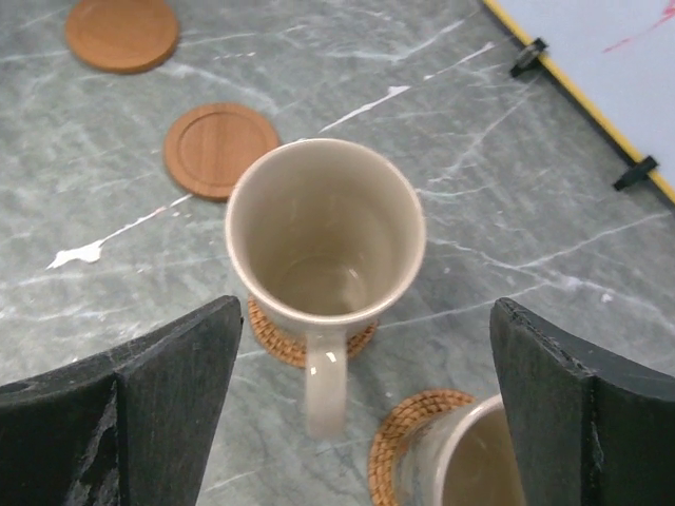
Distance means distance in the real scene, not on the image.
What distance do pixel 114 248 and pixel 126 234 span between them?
1.3 cm

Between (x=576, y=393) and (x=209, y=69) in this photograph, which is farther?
(x=209, y=69)

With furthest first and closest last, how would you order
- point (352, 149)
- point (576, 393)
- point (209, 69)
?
point (209, 69) > point (352, 149) > point (576, 393)

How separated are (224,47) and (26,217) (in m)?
0.213

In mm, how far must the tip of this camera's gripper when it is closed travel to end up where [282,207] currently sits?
118

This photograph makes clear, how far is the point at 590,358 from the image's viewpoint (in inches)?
3.37

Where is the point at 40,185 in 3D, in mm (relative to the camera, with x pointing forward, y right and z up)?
(364, -221, 51)

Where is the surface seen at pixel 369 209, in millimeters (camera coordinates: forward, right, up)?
(260, 19, 25)

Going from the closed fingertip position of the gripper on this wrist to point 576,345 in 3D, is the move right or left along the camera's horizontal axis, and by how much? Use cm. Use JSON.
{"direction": "right", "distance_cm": 4.3}

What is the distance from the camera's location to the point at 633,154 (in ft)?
1.288

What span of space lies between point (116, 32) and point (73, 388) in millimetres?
421

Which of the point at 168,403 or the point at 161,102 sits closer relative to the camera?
the point at 168,403

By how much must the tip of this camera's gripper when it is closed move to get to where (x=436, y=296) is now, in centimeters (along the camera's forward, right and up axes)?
(20.7, 6.9, -1.6)

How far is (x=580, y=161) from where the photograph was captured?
413mm

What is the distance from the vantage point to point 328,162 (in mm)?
236

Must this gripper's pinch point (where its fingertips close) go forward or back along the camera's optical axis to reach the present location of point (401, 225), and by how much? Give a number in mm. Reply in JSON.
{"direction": "forward", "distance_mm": 87}

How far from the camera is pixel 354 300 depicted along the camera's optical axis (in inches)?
13.41

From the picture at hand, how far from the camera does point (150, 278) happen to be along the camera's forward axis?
1.131 ft

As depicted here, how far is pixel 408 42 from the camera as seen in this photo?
1.460 ft

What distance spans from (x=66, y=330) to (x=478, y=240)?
31.2cm

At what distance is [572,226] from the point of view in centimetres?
38.8

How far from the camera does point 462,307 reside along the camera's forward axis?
0.354m

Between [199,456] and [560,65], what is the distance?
0.450 m

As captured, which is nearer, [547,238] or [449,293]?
[449,293]

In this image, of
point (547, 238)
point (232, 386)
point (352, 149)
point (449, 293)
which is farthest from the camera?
point (547, 238)

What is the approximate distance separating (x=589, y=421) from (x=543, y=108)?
0.429 meters

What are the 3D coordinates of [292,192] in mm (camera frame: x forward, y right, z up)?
(248, -23, 32)
